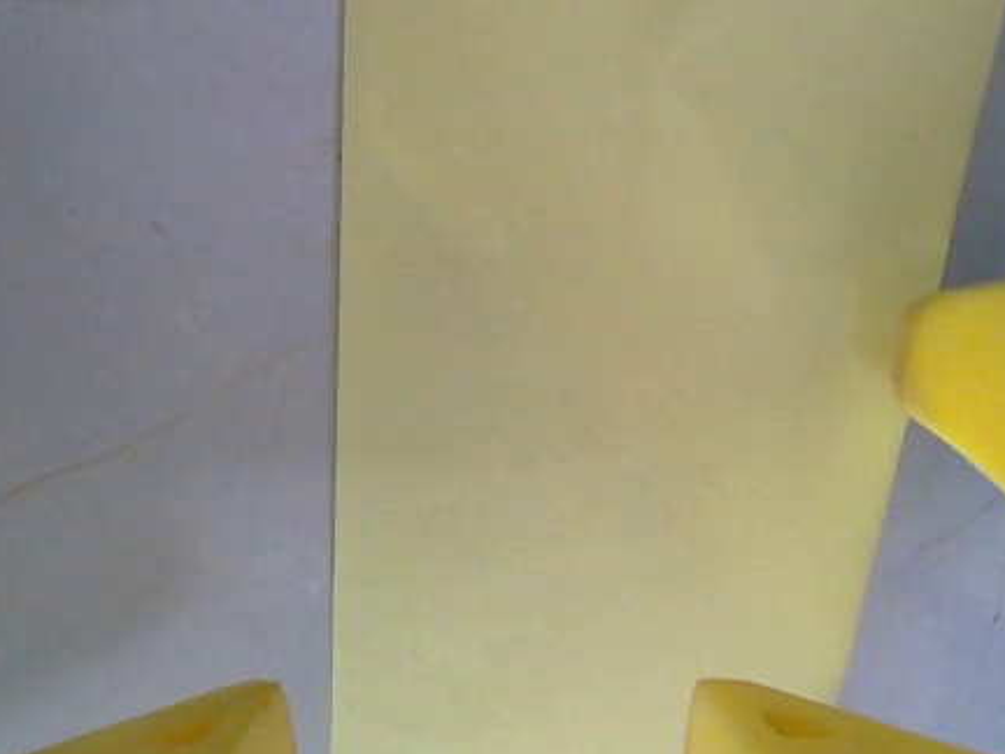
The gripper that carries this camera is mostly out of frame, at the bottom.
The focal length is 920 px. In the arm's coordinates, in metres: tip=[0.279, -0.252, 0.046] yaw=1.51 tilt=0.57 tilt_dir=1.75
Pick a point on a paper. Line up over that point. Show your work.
Paper: pixel (666, 75)
Going straight down, the gripper lands at: (364, 598)
Gap right in the image ≈ 0.044 m
Gap up in the image ≈ 0.064 m
Image right, in the arm's axes = (cos(yaw), sin(yaw)) = (cos(1.51), sin(1.51)) = (0.061, 0.998)
Image up, in the arm's axes = (-sin(yaw), cos(yaw)) = (-0.998, 0.061)
Move = gap right * image right + gap up * image up = 0.044 * (0.061, 0.998) + 0.064 * (-0.998, 0.061) = (-0.061, 0.048) m
Goal = tip + move = (0.279, -0.252) + (-0.061, 0.048) = (0.218, -0.204) m
Length of the move = sqrt((-0.061)^2 + 0.048^2) = 0.078 m
Lined up already (within 0.02 m)? 0.078 >= 0.02, so no
